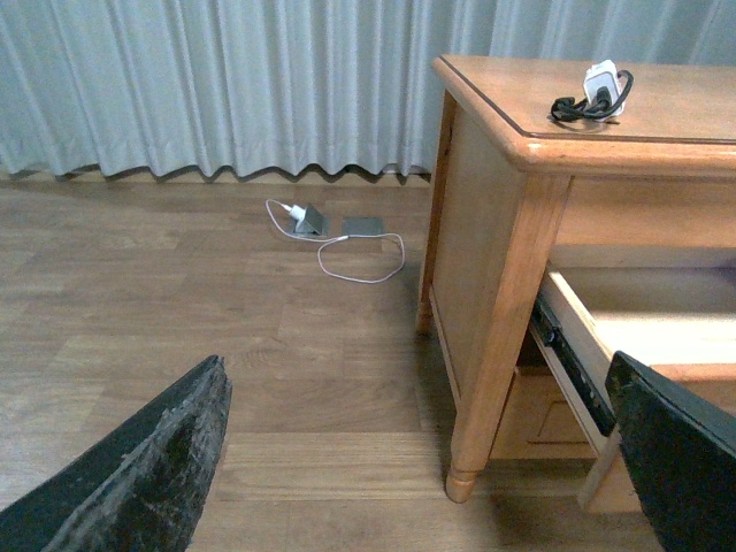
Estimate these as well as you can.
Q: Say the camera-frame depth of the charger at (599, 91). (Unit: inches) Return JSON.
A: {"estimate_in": 13.7}
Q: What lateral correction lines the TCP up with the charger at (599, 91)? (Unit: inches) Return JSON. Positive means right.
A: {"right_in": 6.7}
